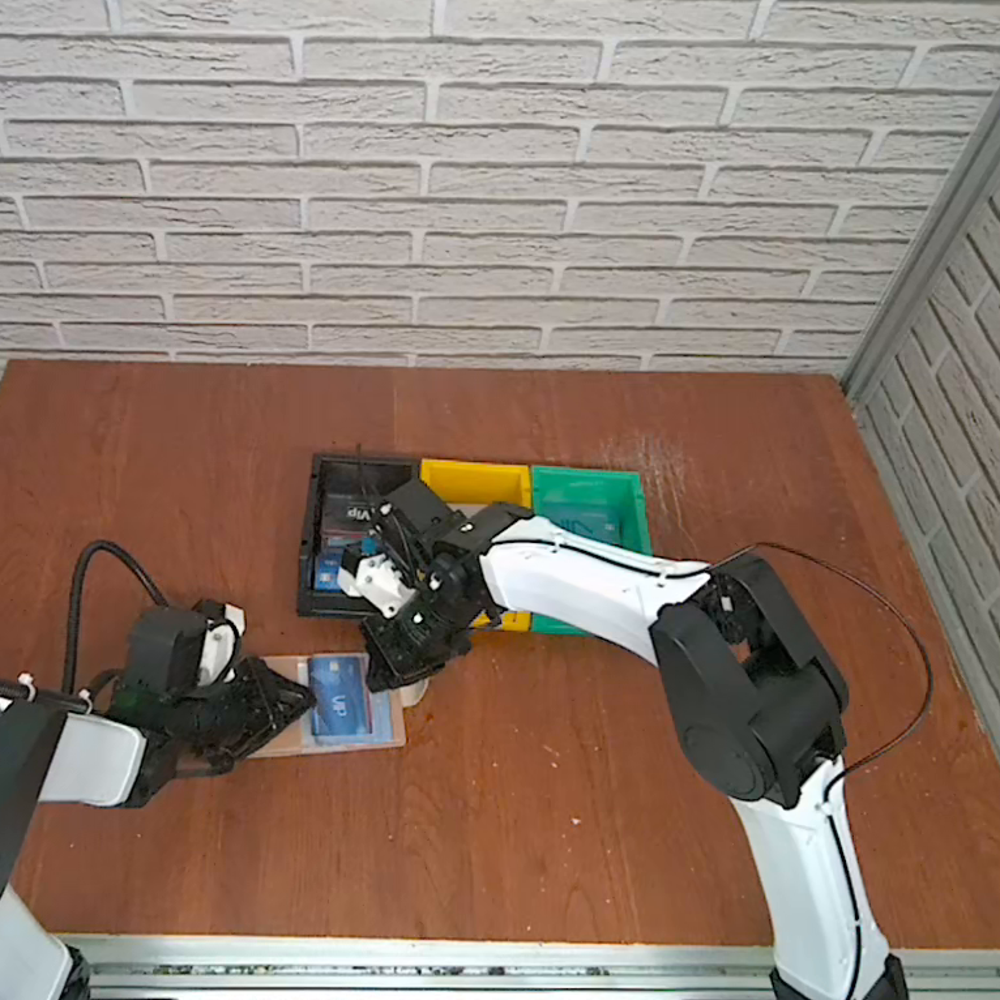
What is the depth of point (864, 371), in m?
1.248
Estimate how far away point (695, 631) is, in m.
0.561
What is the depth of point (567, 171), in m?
1.065
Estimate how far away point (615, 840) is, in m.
0.868
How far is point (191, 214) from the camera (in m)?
1.099
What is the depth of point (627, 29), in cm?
93.3
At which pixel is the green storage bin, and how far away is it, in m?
(602, 501), 1.186 m
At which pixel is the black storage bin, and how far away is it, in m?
(343, 494), 1.096 m
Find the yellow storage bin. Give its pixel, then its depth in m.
(498, 483), 1.043 m
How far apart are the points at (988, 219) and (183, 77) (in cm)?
88.4
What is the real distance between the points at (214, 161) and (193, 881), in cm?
73.6
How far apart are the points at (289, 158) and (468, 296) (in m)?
0.289
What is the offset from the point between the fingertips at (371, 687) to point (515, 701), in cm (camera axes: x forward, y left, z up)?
0.7, -14.6, -1.6
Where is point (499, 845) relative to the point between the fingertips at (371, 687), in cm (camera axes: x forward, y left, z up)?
-9.0, -11.7, -12.5
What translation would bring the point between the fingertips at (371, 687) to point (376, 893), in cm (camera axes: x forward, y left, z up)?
-11.7, -0.4, -15.7
